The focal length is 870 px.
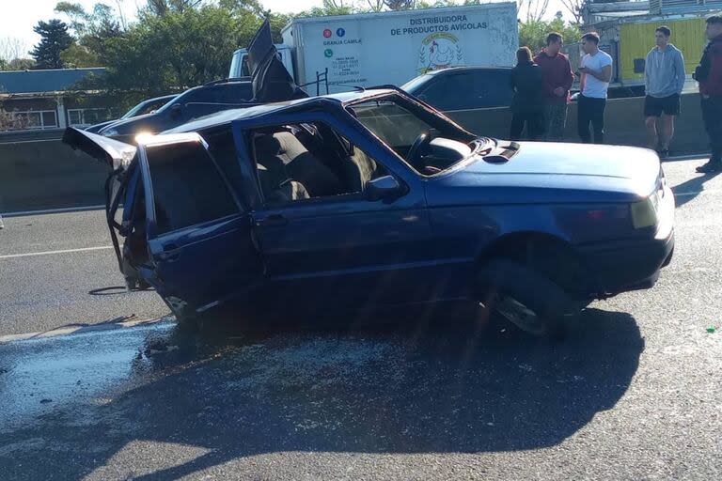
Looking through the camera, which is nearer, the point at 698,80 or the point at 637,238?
the point at 637,238

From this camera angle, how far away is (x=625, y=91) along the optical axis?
22.7 metres

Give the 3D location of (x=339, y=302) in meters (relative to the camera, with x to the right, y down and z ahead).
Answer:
(-0.13, 0.39, 5.46)

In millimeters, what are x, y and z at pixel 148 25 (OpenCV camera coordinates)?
(-9826, -9913, 40156)

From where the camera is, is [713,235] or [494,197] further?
[713,235]

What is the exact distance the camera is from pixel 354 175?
18.4 ft

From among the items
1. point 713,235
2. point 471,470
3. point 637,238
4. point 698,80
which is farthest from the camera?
point 698,80

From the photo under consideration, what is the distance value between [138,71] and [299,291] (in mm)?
35381

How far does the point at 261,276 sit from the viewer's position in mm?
5430

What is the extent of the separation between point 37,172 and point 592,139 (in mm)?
8404

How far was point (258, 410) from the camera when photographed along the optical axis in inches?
183

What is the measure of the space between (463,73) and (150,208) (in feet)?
31.9

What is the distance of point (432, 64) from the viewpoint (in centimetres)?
2056

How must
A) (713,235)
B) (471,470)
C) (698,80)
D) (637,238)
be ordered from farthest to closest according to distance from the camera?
1. (698,80)
2. (713,235)
3. (637,238)
4. (471,470)

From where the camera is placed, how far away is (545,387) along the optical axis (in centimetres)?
457

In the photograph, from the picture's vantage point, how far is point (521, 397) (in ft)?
14.7

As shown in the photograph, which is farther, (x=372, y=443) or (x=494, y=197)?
(x=494, y=197)

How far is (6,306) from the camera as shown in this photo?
23.9 ft

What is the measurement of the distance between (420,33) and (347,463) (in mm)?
17613

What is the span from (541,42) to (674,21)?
24563 millimetres

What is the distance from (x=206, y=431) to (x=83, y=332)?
2.35 metres

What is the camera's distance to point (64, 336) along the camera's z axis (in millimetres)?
6297

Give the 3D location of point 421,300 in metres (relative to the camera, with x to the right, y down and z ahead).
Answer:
(0.37, 0.37, 5.36)
